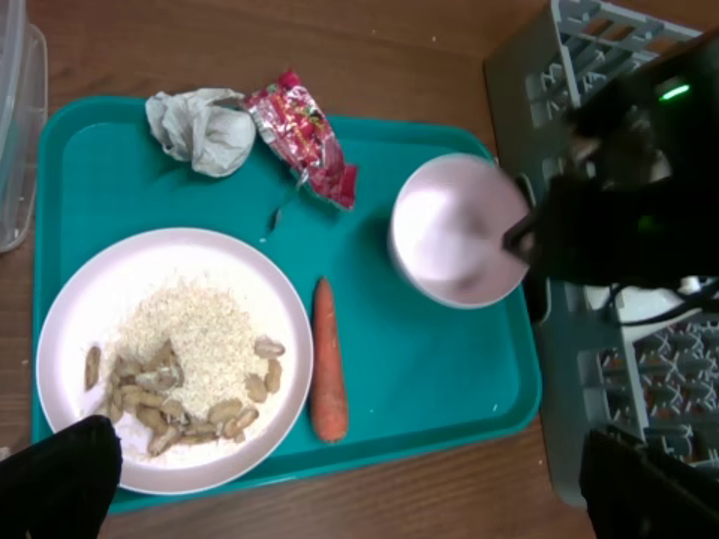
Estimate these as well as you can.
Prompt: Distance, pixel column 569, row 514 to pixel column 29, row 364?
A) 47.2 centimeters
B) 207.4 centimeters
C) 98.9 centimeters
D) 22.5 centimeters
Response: A) 47.2 centimeters

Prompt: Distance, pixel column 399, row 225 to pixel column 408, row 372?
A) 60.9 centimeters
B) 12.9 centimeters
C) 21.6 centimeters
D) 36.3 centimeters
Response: B) 12.9 centimeters

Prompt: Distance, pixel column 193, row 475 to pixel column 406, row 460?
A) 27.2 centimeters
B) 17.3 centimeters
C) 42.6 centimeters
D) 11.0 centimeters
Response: B) 17.3 centimeters

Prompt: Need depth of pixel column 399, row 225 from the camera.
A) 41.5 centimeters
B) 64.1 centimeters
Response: A) 41.5 centimeters

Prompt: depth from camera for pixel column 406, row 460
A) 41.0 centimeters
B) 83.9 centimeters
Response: A) 41.0 centimeters

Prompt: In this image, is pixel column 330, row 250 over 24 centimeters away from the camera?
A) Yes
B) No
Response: A) Yes

